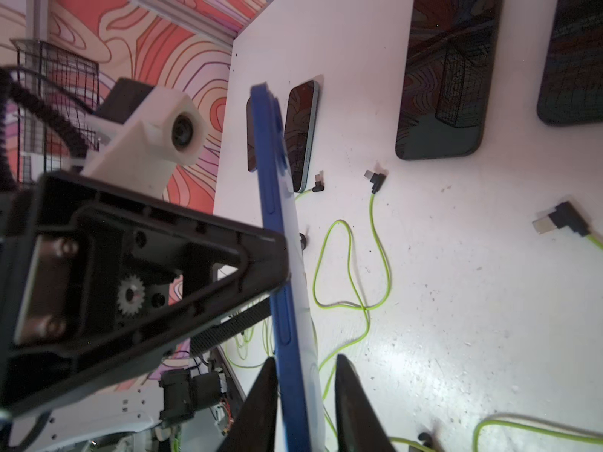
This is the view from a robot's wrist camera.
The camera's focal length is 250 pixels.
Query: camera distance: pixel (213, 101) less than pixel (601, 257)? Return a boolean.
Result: False
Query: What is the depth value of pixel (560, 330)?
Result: It's roughly 151 millimeters from the lens.
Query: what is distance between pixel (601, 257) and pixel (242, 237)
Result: Straight line: 198 millimeters.
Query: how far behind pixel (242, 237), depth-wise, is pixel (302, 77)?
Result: Around 311 millimeters deeper.
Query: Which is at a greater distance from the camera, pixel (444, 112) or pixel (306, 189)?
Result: The farther one is pixel (306, 189).
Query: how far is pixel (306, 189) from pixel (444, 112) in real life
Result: 202 millimeters or so.
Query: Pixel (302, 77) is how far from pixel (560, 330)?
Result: 406 millimeters or so.
